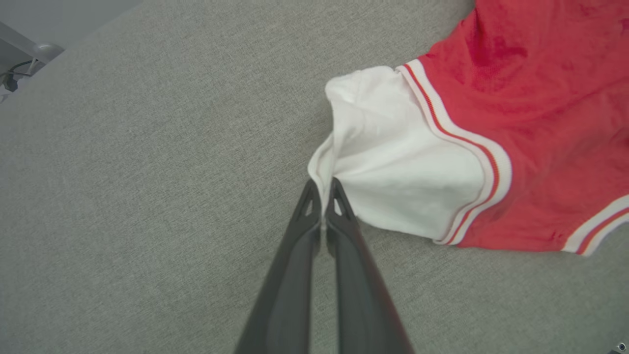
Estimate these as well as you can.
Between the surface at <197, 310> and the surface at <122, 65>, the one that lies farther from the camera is the surface at <122, 65>.
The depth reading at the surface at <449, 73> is 6.8 inches.
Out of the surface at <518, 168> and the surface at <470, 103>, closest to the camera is the surface at <518, 168>.
